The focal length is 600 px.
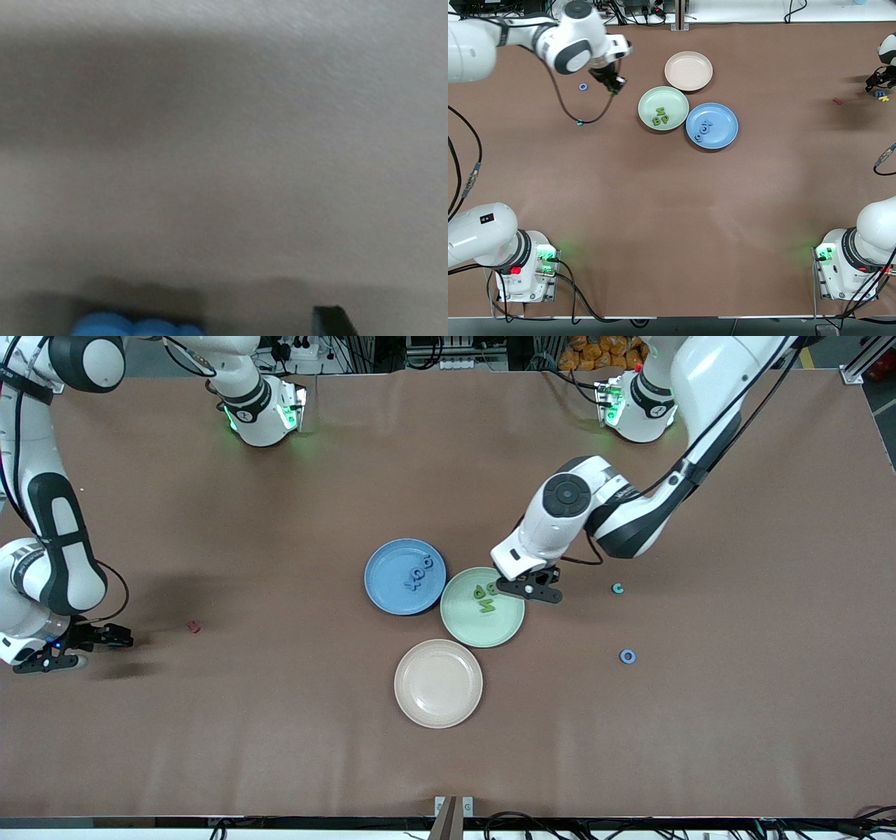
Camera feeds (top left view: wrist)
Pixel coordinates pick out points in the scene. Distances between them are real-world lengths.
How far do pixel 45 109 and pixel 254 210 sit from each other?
6.1 cm

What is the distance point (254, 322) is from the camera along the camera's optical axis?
169 mm

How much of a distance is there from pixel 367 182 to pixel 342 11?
46 mm

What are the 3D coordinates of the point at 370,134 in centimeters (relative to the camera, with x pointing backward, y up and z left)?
(-16.2, 0.9, -3.8)

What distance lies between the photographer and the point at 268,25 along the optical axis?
0.505ft

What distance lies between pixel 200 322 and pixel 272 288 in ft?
0.072

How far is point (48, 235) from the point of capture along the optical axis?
6.28 inches

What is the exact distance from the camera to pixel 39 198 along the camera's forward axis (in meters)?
0.157

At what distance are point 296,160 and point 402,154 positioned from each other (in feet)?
0.092

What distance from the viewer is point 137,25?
0.495ft

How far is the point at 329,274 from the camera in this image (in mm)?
168

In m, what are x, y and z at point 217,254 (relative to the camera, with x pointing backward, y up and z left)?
(-0.165, -0.023, 0.002)

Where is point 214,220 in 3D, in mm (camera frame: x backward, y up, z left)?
(-163, -13, 3)

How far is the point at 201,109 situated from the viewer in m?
0.157

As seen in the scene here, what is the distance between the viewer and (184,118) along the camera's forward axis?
0.157 metres

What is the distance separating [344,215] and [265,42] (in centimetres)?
5.1

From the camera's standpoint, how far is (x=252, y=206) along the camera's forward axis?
0.535 ft

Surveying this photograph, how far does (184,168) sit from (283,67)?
3.7 centimetres
